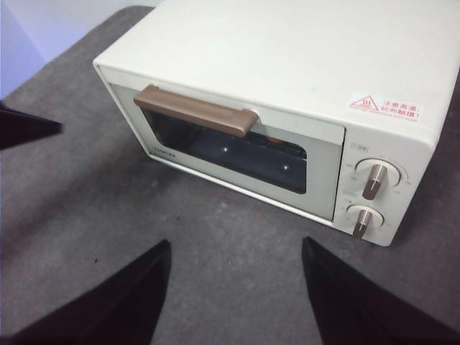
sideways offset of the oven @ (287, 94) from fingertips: right 5 centimetres
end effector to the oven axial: 19 centimetres
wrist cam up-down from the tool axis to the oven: up 3 centimetres
